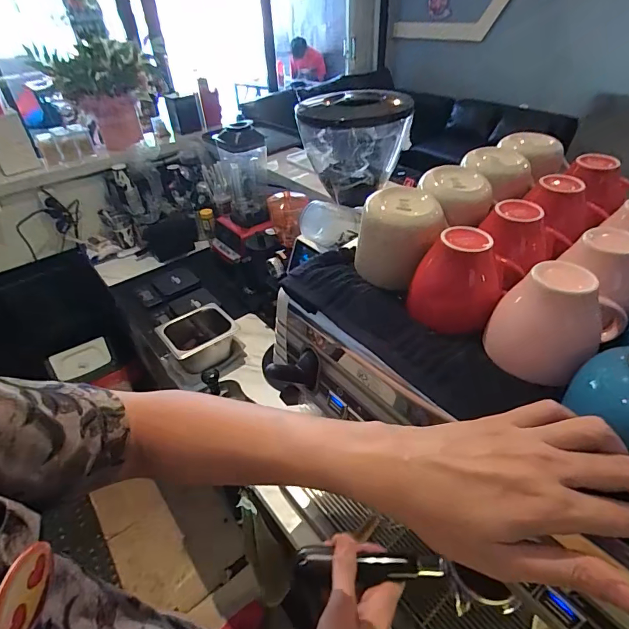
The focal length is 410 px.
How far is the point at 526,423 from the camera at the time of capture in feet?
0.897

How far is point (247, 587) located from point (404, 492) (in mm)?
1356

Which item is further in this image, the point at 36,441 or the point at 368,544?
the point at 368,544

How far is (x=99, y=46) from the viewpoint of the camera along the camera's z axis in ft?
4.526

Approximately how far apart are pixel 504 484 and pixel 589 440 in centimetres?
6.2

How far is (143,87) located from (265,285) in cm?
100.4

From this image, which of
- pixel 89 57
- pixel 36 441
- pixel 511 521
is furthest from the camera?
pixel 89 57

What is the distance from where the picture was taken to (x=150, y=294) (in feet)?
4.327

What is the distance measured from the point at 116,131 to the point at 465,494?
1.708 metres

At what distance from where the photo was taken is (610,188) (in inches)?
18.41

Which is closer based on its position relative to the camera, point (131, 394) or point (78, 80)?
point (131, 394)

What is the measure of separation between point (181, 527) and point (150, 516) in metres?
0.118

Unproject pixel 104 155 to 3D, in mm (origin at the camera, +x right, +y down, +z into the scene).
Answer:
(-829, -627, 1608)

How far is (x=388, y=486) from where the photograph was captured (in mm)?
255

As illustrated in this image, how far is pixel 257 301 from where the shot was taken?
1224mm

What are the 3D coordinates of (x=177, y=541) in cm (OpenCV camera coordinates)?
(-47.6, 79.3, 142.0)

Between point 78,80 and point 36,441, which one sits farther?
point 78,80

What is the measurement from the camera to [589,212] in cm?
45.1

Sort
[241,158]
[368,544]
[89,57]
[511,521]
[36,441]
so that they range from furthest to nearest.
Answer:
[89,57] → [241,158] → [368,544] → [36,441] → [511,521]

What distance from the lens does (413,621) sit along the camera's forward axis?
50.4cm

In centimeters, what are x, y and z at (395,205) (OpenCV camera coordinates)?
(8.3, -11.2, 41.6)

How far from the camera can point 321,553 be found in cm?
42.7

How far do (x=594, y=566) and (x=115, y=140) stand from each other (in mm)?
1808
